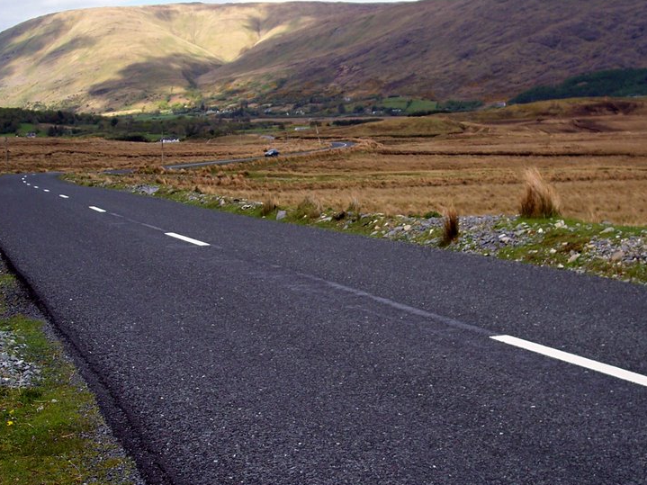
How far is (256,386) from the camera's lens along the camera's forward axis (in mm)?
5663

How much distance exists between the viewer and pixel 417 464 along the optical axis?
421 cm

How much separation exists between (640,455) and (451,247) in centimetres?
901

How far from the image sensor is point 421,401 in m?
5.19

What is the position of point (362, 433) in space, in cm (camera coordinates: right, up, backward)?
(23, -115, -469)

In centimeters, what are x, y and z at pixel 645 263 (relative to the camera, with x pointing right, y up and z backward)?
(429, -27, -1021)

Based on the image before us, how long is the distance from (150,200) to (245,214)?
24.1 ft

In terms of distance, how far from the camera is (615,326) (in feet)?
23.1

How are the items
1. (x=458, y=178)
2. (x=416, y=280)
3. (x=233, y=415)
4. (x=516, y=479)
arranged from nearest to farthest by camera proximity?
(x=516, y=479) < (x=233, y=415) < (x=416, y=280) < (x=458, y=178)

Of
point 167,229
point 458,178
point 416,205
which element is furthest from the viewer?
point 458,178

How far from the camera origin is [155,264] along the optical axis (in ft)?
38.5

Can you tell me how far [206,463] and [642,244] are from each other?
851 cm

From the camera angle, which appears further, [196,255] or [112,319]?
[196,255]

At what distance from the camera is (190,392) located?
5615 mm

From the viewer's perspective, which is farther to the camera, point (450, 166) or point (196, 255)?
point (450, 166)

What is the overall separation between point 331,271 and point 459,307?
290 cm

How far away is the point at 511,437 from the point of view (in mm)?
4530

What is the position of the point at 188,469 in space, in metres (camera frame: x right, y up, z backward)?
(-0.75, -1.26, -4.30)

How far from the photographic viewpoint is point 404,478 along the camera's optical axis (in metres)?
4.06

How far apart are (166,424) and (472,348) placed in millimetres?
2668

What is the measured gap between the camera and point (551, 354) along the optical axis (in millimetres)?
6126

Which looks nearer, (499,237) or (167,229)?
(499,237)

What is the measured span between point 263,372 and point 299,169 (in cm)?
6153
